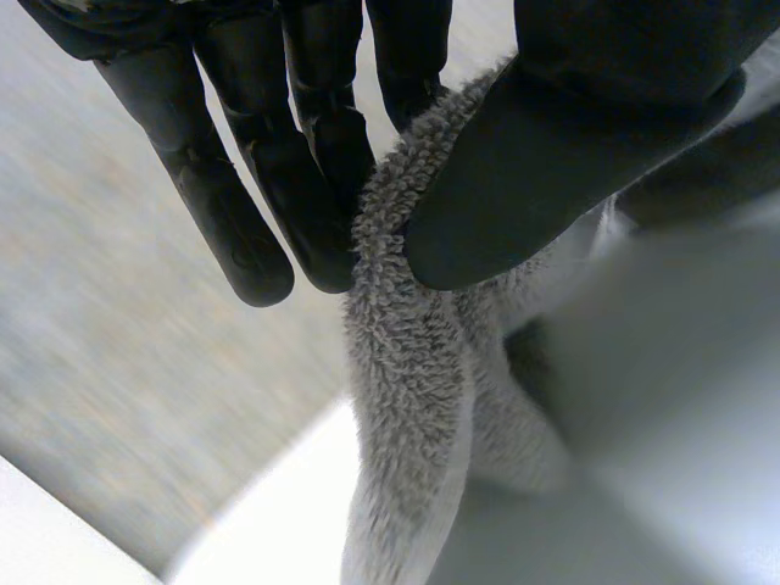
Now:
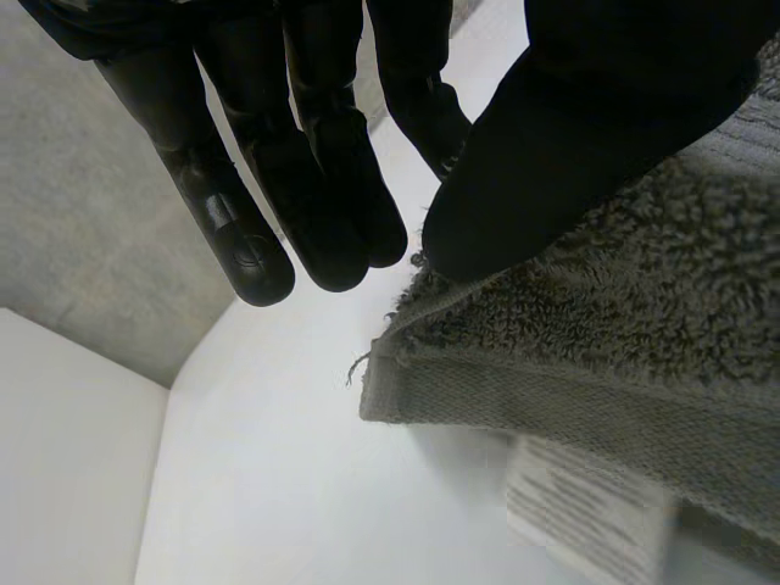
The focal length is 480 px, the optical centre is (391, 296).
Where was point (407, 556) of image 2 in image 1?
out of view
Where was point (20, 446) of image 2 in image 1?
out of view
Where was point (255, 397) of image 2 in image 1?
out of view
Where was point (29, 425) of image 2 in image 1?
out of view
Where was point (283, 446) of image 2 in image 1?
out of view
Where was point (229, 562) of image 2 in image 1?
out of view
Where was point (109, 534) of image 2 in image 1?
out of view
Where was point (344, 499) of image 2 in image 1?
out of view
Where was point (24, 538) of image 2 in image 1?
out of view
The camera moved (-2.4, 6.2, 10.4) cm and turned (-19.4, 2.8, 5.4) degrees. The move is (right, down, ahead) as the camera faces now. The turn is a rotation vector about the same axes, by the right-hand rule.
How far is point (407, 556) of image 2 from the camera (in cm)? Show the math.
Same point in image 1: out of view, so can't triangulate
Depth ~ 17.7 cm
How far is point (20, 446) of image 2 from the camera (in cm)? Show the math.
Same point in image 1: out of view, so can't triangulate
Depth ~ 37.6 cm
